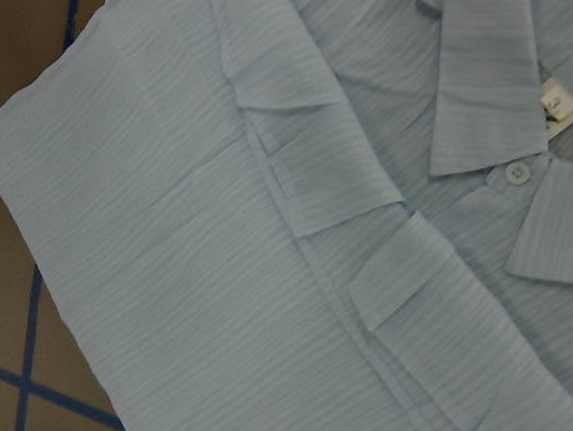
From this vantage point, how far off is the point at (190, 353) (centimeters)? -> Around 39.3 cm.
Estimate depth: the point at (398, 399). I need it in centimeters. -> I'd say 34.0 cm.
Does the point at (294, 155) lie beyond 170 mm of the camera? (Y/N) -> Y.
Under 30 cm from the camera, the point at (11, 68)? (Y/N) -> N.
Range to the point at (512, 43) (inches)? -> About 12.1 in from the camera.
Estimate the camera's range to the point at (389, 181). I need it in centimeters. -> About 33.6 cm from the camera.
